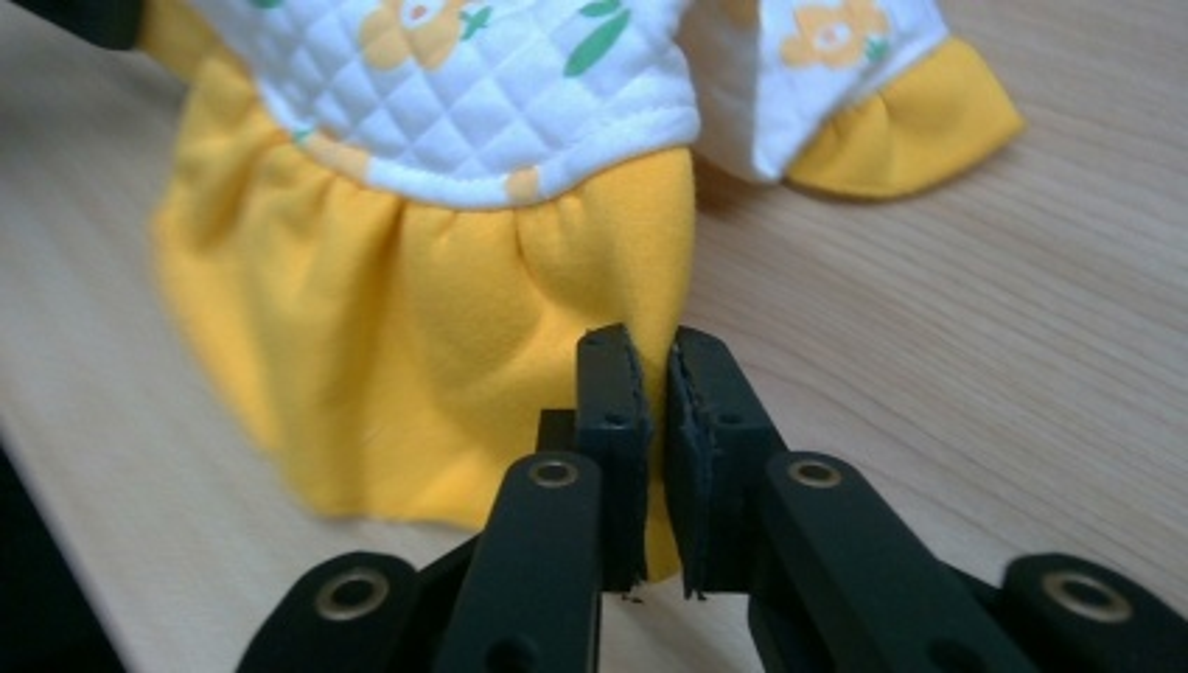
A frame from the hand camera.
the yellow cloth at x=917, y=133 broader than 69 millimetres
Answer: No.
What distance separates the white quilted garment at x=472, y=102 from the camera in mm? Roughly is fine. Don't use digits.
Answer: One hundred twenty-three millimetres.
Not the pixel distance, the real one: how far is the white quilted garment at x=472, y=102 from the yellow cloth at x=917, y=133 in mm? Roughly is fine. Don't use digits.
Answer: One hundred eighteen millimetres.
